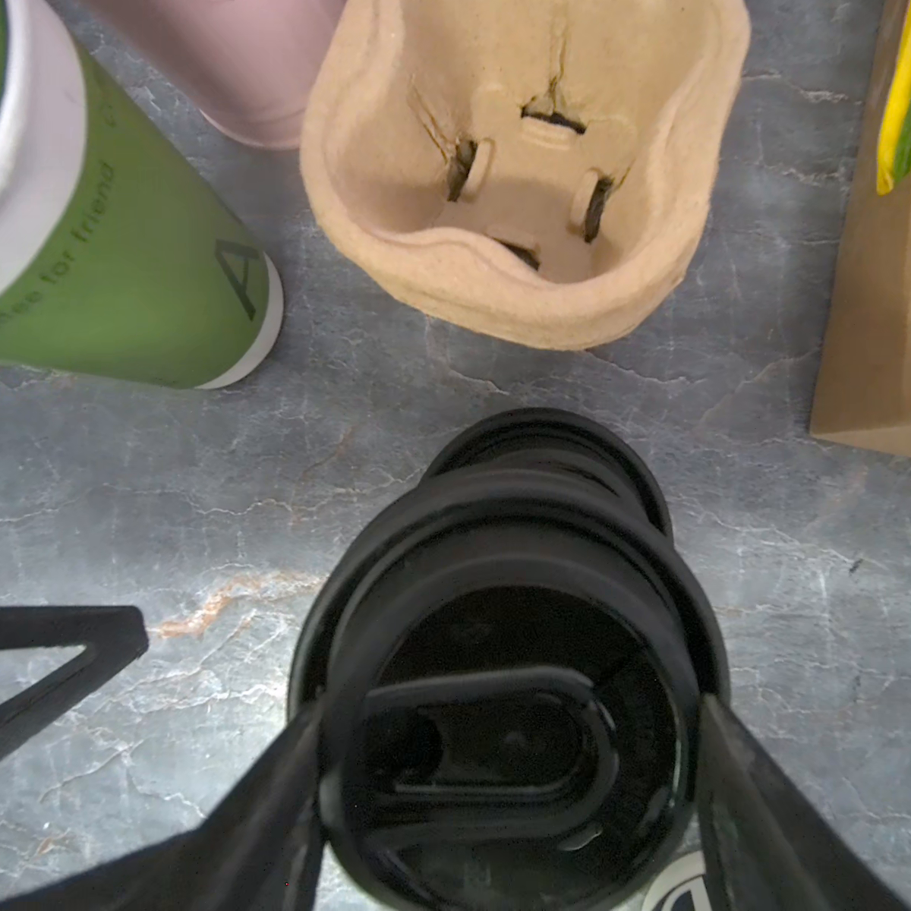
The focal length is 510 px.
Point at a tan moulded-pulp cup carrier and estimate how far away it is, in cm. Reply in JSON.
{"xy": [509, 149], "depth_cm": 17.2}
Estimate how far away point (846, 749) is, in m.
0.175
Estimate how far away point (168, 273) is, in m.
0.138
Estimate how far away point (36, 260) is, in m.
0.104
